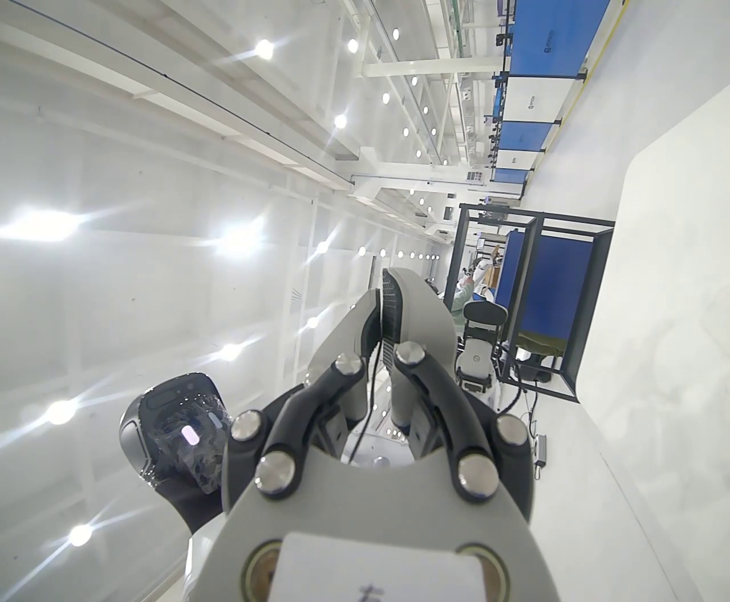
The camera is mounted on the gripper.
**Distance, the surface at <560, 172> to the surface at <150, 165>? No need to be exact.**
Looks like 194 in.

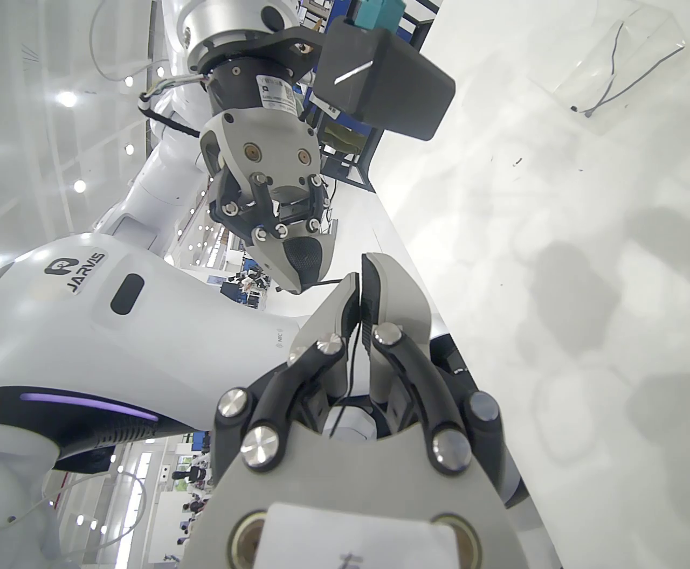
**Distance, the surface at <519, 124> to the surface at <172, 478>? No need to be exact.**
Looks like 227 in.

